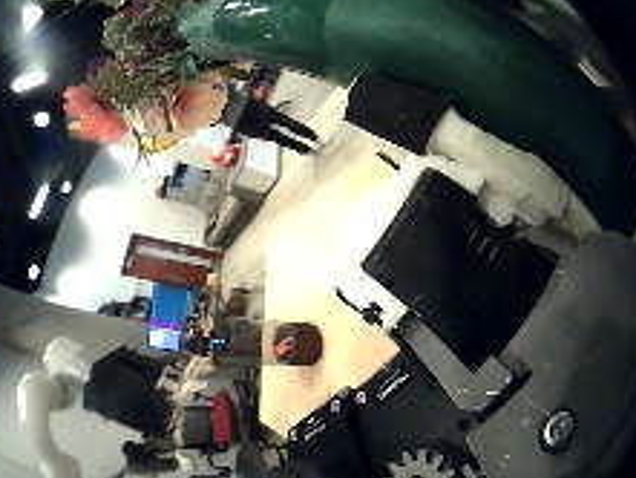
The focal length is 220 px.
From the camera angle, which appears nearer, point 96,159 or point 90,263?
point 90,263

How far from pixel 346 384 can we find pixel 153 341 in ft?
7.194

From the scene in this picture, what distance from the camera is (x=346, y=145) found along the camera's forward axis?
194.9cm

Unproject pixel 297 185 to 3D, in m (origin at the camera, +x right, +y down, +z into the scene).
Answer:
(-0.218, -0.617, 2.495)

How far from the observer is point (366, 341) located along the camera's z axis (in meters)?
0.444

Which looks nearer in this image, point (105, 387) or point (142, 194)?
point (105, 387)

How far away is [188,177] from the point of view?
158.74 inches

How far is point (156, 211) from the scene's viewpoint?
12.485 ft

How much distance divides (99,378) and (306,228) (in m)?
0.688

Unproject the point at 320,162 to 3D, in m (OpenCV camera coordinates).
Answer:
(0.046, -0.787, 2.226)

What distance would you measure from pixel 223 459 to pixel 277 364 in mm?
2153

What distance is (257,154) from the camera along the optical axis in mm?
2915

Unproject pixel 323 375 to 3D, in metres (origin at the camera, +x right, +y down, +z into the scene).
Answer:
(0.027, 0.349, 0.499)

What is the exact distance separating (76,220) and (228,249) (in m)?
3.276

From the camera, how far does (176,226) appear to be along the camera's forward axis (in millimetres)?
4015

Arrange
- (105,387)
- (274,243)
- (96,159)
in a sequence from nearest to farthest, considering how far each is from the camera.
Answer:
(105,387)
(274,243)
(96,159)

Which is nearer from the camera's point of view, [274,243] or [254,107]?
[274,243]

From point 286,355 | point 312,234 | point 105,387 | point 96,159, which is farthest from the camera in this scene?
point 96,159

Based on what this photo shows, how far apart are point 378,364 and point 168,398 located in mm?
391

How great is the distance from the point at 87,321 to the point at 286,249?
9.037 feet

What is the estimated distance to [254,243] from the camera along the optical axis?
10.207ft

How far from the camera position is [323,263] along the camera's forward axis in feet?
2.092

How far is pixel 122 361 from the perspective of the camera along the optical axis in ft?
0.713
